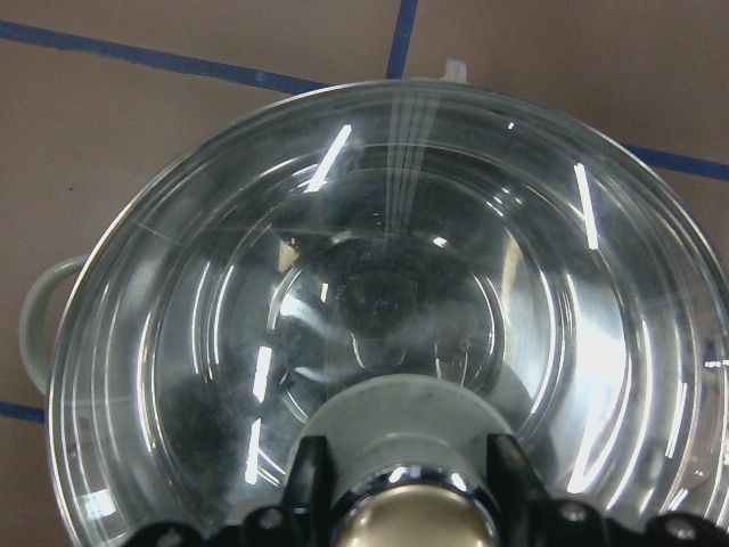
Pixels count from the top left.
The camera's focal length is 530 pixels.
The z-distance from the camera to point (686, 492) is twenty-two centimetres.
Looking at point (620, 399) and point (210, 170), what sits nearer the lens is point (210, 170).
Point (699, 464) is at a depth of twenty-two centimetres.
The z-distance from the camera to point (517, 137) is twenty centimetres.
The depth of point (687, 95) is thirty-two centimetres.
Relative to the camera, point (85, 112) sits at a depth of thirty-two centimetres.
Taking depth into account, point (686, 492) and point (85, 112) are thirty-seven centimetres apart.
